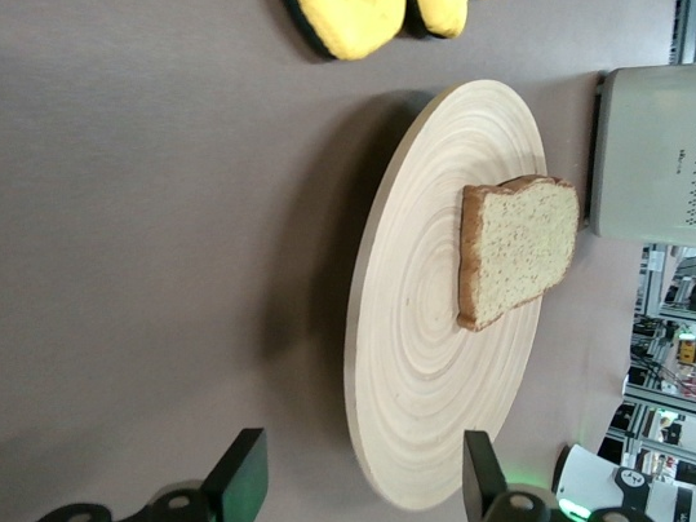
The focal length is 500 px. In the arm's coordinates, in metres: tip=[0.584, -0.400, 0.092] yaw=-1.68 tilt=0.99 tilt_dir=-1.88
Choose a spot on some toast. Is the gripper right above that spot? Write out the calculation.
Toast: pixel (513, 252)
Where the gripper would land: (180, 394)
Offset right in the image ≈ 0.276 m
Offset up in the image ≈ 0.019 m
Image right, in the arm's axes = (cos(yaw), sin(yaw)) = (cos(-1.68), sin(-1.68)) = (-0.109, -0.994)
Image up, in the arm's axes = (-sin(yaw), cos(yaw)) = (0.994, -0.109)
Move = offset right × image right + offset up × image up = 0.276 × (-0.109, -0.994) + 0.019 × (0.994, -0.109) = (-0.011, -0.276) m
Target = tip + move = (0.584, -0.400) + (-0.011, -0.276) = (0.573, -0.676) m
Length of the move = √((-0.011)² + (-0.276)²) = 0.276 m
Lined up (within 0.02 m)? 0.276 ≥ 0.02, so no
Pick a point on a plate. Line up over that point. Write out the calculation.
Plate: pixel (417, 353)
Where the gripper would land: (180, 394)
Offset right in the image ≈ 0.178 m
Offset up in the image ≈ -0.041 m (measured in the arm's xy plane; from this camera angle, the point appears above the landing spot)
Image right, in the arm's axes = (cos(yaw), sin(yaw)) = (cos(-1.68), sin(-1.68)) = (-0.109, -0.994)
Image up, in the arm's axes = (-sin(yaw), cos(yaw)) = (0.994, -0.109)
Move = offset right × image right + offset up × image up = 0.178 × (-0.109, -0.994) + (-0.041) × (0.994, -0.109) = (-0.060, -0.172) m
Target = tip + move = (0.584, -0.400) + (-0.060, -0.172) = (0.524, -0.572) m
Length of the move = √((-0.060)² + (-0.172)²) = 0.182 m
Lined up before the move (within 0.02 m)? 0.182 ≥ 0.02, so no
